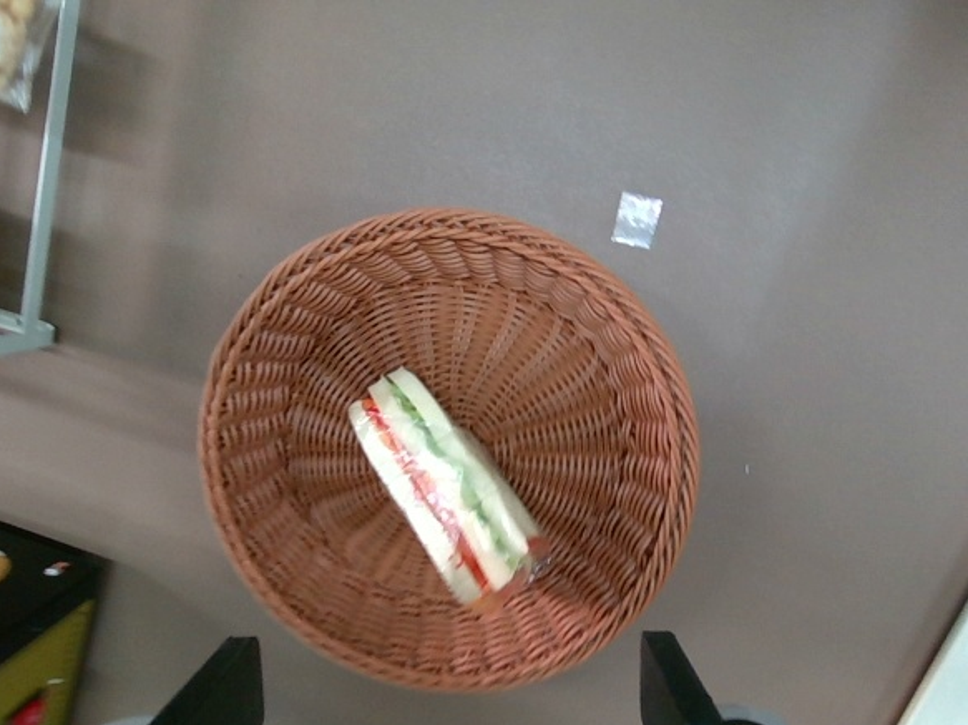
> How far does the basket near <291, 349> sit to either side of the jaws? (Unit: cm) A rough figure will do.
11 centimetres to the left
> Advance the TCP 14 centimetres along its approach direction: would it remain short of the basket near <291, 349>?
yes
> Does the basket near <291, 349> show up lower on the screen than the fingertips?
no
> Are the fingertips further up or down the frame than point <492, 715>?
up
